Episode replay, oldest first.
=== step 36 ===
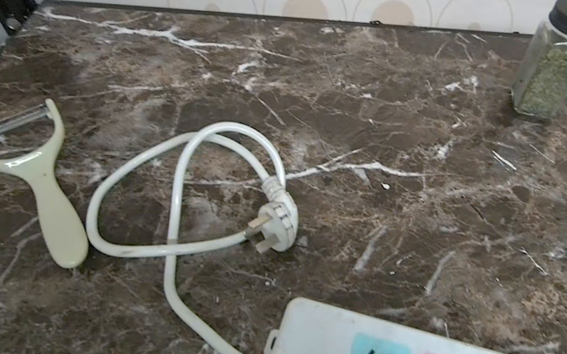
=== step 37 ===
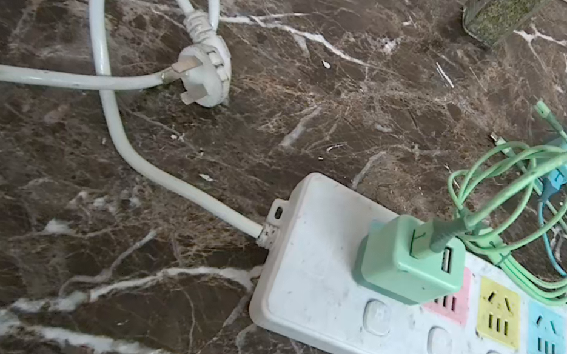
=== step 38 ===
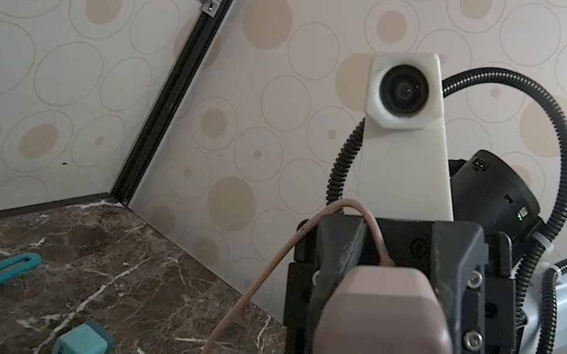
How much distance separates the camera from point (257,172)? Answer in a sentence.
Point (257,172) sits about 33.6 inches away.
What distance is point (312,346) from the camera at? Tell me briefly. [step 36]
About 9.5 inches from the camera.
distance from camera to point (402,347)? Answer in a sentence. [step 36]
I'd estimate 9.3 inches.
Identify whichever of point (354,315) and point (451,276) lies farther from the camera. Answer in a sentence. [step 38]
Point (451,276) is farther.
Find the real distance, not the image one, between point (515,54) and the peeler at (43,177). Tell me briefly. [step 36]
roughly 18.6 inches
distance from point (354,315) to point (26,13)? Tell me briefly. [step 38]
approx 25.6 inches
